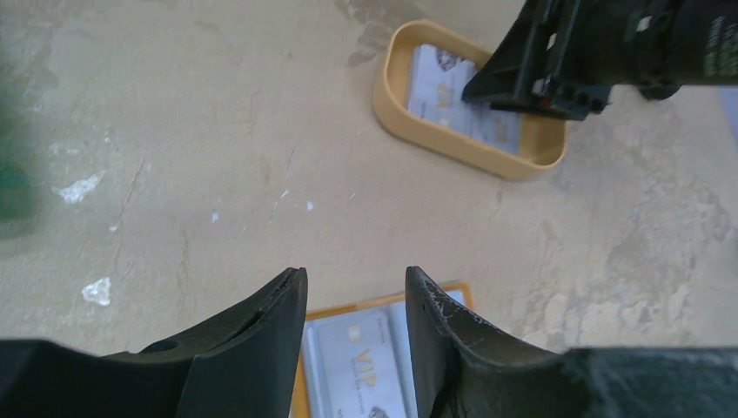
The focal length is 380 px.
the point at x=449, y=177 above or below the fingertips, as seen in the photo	above
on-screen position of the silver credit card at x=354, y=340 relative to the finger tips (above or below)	below
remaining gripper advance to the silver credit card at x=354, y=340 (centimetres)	3.4
